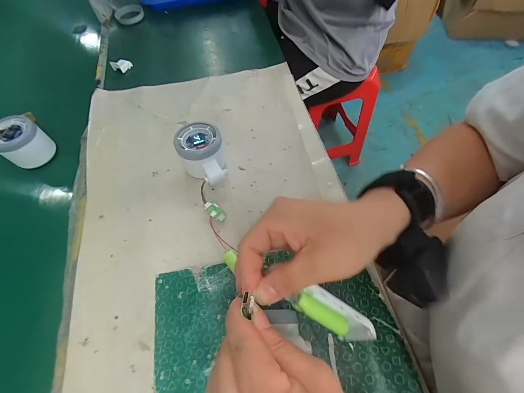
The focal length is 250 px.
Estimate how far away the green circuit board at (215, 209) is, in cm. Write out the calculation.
Endpoints: (206, 202), (223, 220)
Actual span: about 3.1 cm
Span in the image = sqrt((223 - 206)^2 + (220 - 202)^2) = 25 px
Distance = focal length * actual span / span in the image = 250 * 3.1 / 25 = 31.0 cm
